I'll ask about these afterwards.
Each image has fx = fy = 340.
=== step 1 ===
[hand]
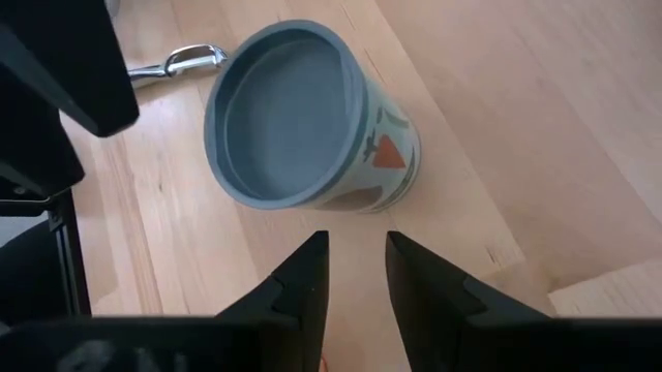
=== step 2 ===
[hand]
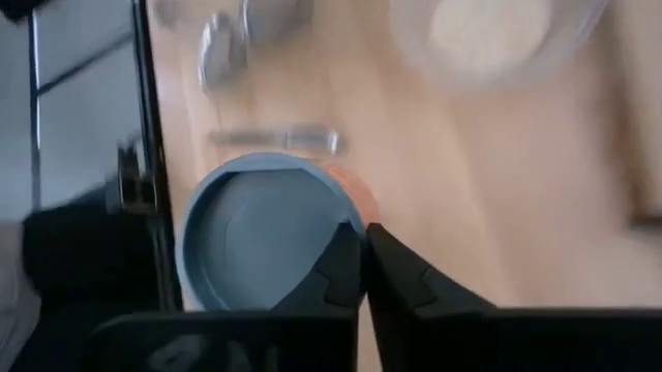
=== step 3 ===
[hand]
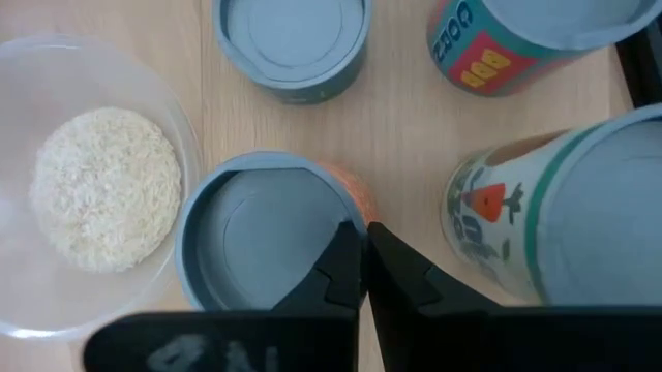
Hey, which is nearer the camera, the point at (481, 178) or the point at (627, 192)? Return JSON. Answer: {"answer": "point at (627, 192)"}
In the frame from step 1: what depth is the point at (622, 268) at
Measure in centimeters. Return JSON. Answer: {"answer_cm": 13.0}
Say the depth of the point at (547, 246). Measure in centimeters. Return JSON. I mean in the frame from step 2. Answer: {"answer_cm": 25.9}
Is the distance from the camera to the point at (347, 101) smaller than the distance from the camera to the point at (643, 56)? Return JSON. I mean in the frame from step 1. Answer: {"answer": true}
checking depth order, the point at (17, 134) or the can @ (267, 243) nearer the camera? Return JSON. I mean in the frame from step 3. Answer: {"answer": "can @ (267, 243)"}
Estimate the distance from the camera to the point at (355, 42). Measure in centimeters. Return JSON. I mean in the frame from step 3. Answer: {"answer_cm": 13.3}
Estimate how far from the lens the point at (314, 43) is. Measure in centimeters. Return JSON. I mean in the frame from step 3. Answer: {"answer_cm": 13.5}
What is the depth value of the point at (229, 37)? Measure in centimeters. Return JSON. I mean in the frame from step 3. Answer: {"answer_cm": 13.7}
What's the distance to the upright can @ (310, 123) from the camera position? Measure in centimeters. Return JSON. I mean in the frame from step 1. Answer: {"answer_cm": 11.4}
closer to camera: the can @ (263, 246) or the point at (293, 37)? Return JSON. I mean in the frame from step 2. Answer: {"answer": "can @ (263, 246)"}
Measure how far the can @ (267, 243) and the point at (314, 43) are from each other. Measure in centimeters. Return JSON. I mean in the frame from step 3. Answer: {"answer_cm": 8.1}
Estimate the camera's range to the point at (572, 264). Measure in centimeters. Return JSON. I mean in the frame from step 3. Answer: {"answer_cm": 7.8}
